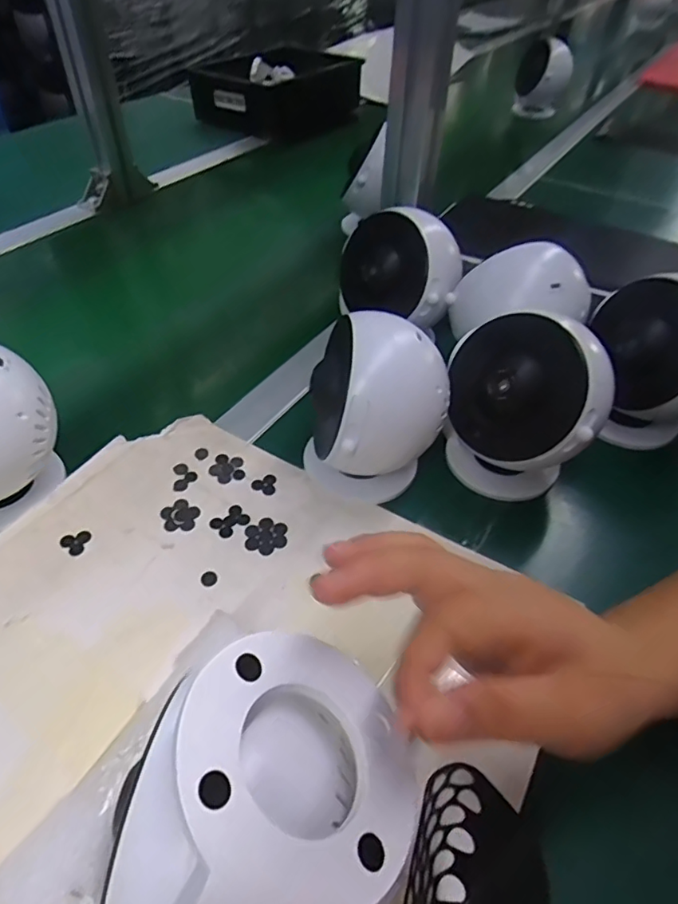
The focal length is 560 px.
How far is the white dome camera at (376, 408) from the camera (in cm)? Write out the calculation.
Opposite edges: (377, 311), (377, 504)
True size ~ 13.0 cm
Apparent size = 504 - 311 = 193 px
Distance from the camera = focal length * true size / apparent size = 560 * 13.0 / 193 = 37.7 cm
